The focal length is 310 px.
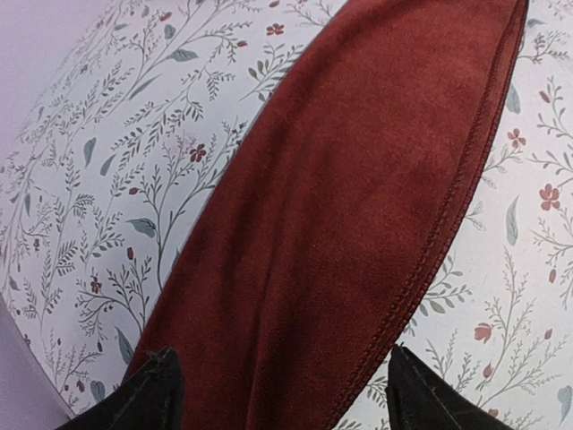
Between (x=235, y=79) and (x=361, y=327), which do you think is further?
(x=235, y=79)

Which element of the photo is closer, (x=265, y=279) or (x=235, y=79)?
(x=265, y=279)

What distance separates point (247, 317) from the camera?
0.172 m

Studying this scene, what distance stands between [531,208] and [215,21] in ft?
1.008

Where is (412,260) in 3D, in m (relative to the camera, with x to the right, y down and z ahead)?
(0.070, 0.027, 0.155)

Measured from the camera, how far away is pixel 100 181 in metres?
0.239

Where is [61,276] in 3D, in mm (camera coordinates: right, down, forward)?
(-207, 61, 227)

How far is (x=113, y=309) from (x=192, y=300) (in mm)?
81

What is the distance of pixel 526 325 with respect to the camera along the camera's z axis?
0.440ft

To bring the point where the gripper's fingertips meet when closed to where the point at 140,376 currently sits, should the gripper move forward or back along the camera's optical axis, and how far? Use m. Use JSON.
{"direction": "back", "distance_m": 0.023}

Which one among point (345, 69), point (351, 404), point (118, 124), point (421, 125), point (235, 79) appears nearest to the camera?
point (351, 404)

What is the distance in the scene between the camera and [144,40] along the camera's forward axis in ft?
0.913

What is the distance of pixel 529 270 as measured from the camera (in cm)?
14.2

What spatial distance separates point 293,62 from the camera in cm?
21.8

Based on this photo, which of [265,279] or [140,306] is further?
[140,306]

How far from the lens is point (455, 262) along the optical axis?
0.513 ft

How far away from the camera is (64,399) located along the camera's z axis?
0.647 feet

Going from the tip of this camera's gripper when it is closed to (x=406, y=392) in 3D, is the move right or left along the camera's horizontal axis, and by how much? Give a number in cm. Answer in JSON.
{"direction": "right", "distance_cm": 3.7}

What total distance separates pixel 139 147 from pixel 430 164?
222 mm

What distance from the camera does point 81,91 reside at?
0.287 meters

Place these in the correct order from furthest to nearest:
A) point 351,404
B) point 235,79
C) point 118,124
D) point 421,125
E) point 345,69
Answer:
point 118,124 → point 235,79 → point 345,69 → point 421,125 → point 351,404

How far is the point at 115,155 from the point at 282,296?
0.637ft

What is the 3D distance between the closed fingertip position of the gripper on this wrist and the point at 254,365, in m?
0.082

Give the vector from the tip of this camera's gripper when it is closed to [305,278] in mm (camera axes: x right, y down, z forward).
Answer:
(12, -14, 72)

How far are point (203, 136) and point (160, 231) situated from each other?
0.254 ft

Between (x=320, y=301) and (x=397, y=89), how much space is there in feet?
0.471

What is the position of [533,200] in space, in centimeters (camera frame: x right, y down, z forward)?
(15.9, -0.7, 15.0)
